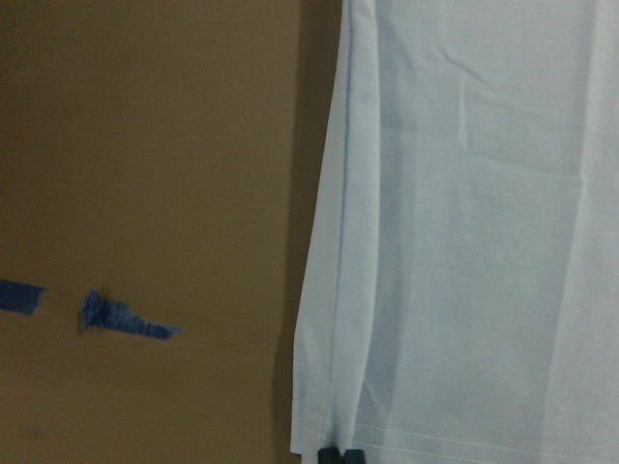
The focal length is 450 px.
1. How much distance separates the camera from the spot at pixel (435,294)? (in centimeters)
About 18.8 cm.
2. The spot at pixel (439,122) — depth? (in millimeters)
193 mm from the camera.
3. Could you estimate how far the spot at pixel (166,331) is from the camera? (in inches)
The depth is 6.6 in.
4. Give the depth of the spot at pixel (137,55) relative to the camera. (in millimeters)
Close to 171 mm.
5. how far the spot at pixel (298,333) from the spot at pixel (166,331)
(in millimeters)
Estimated: 49 mm.
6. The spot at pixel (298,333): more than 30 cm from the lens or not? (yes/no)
no
